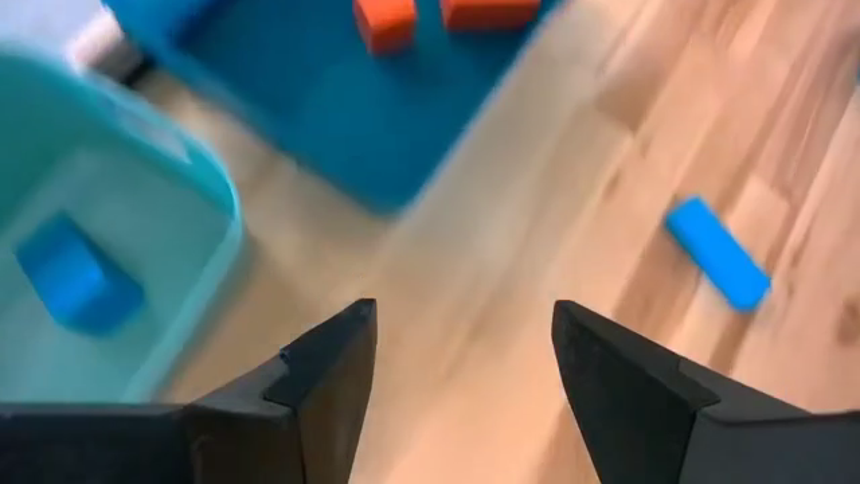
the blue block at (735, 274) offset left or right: right 7.3 in
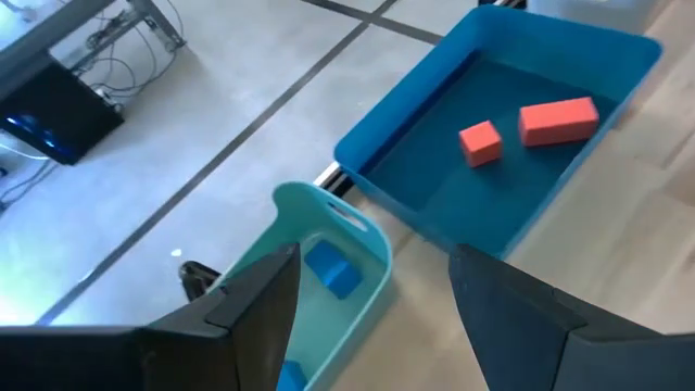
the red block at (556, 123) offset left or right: right 7.2 in
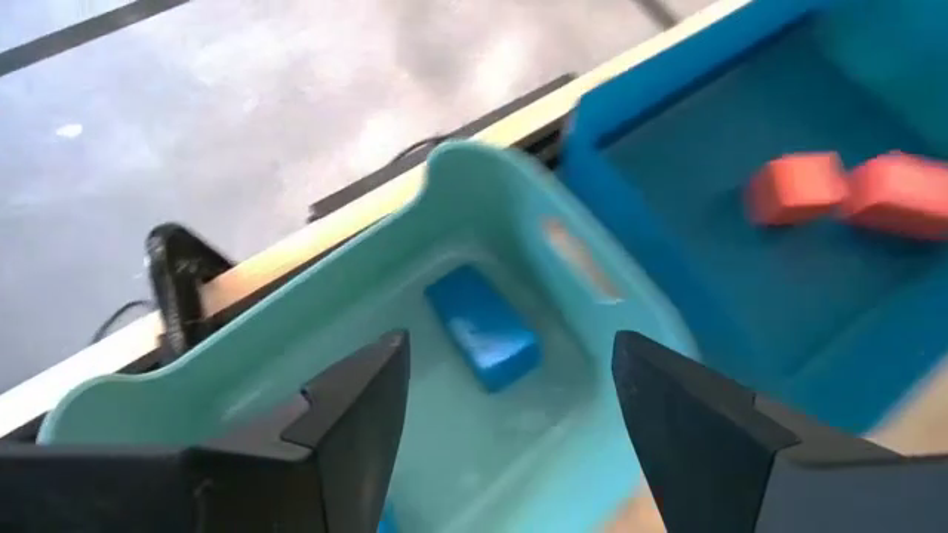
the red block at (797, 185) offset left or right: right 6.4 in
